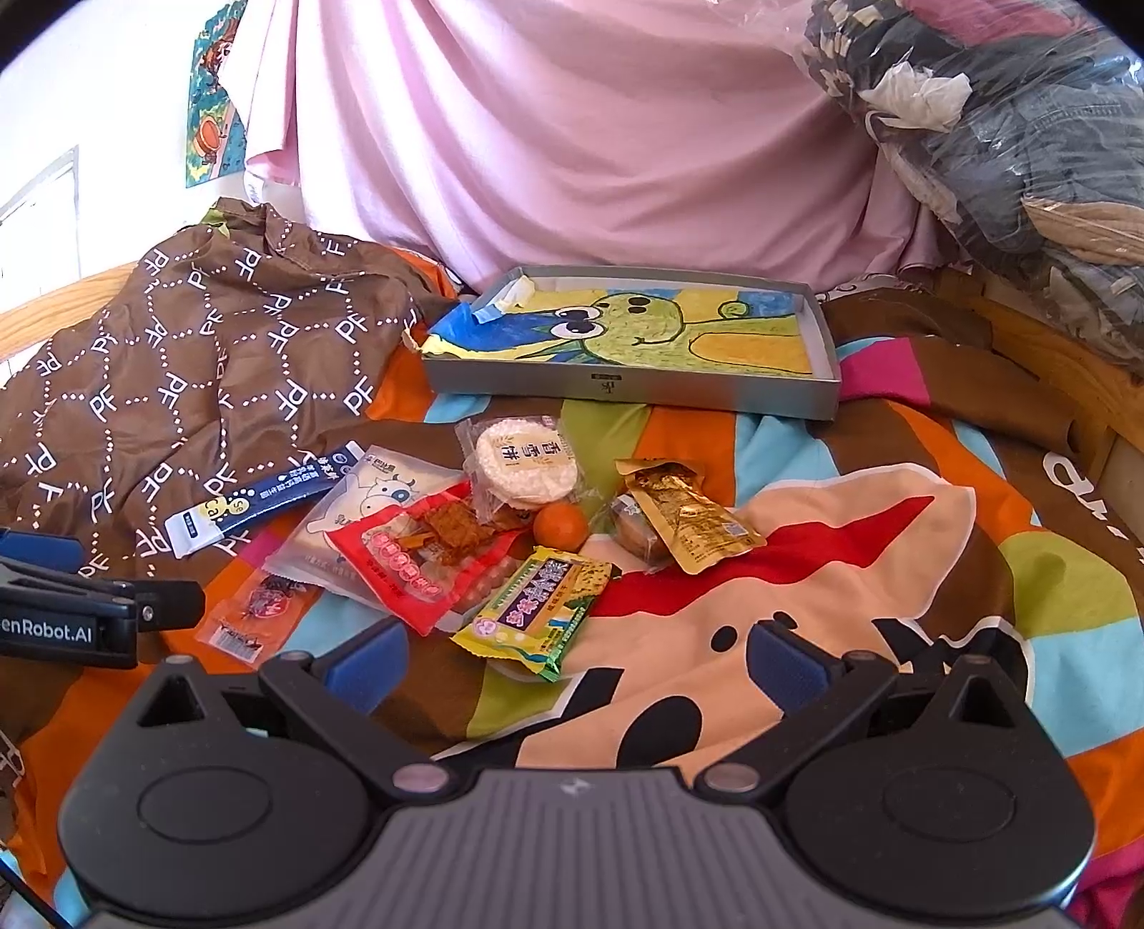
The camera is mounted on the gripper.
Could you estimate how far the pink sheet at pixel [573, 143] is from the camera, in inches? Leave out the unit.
21.7
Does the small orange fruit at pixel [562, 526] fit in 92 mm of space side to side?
Yes
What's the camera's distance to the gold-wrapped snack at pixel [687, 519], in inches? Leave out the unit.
12.9
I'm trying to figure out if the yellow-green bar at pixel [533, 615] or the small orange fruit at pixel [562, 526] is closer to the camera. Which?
yellow-green bar
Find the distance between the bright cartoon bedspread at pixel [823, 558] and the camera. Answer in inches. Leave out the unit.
11.2
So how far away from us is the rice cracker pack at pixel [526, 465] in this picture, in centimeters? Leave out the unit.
36.5
